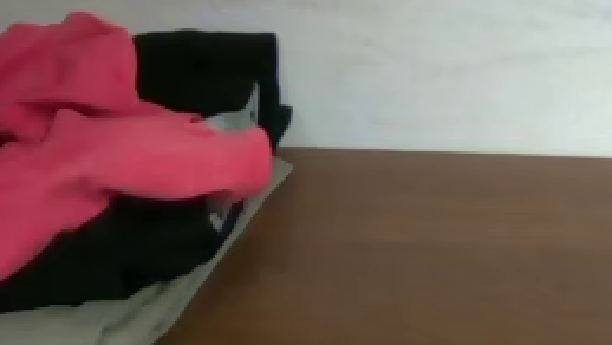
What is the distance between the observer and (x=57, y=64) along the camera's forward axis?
50.1 cm

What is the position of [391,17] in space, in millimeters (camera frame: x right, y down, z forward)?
(67, -118, 599)

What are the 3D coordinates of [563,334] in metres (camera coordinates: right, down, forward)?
(0.140, 0.088, 0.398)

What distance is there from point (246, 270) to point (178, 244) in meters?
0.07

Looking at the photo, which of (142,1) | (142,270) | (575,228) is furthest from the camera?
(142,1)

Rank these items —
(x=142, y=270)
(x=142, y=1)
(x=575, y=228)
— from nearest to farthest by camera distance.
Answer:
(x=142, y=270), (x=575, y=228), (x=142, y=1)

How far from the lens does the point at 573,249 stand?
47.9 cm

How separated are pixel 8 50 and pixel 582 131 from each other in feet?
1.39

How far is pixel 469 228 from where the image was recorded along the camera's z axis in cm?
51.3

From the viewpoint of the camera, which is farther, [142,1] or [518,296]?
[142,1]

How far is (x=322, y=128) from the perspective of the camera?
0.65m

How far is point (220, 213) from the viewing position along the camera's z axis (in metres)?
0.45

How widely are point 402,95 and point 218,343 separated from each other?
290 millimetres

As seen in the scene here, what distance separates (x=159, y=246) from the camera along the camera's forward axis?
0.41m

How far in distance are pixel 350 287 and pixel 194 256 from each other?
3.66 inches

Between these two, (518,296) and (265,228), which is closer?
(518,296)

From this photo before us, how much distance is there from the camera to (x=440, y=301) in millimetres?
434

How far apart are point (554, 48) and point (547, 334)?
0.27 m

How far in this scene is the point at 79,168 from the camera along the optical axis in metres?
0.41

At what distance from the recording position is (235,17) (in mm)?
623

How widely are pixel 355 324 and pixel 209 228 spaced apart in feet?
0.32

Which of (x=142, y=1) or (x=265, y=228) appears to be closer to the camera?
(x=265, y=228)

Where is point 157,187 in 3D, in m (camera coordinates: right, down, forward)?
(-0.075, 0.009, 0.414)
